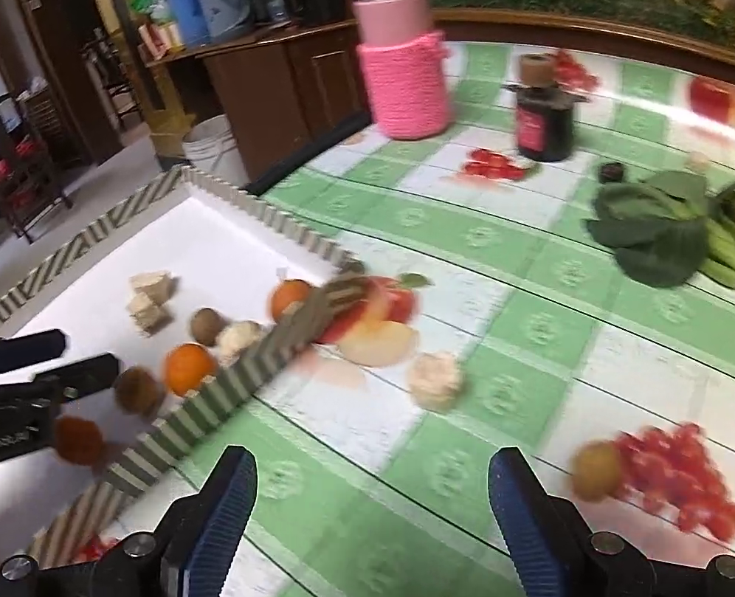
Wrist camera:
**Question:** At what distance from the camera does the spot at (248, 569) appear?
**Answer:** 170 mm

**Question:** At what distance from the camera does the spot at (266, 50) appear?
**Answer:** 1261 mm

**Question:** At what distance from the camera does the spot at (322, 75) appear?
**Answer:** 1321 mm

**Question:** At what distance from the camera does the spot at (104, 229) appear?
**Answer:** 337 mm

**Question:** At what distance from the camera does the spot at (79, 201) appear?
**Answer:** 2630 mm

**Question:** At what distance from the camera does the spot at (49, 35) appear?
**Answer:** 2349 mm

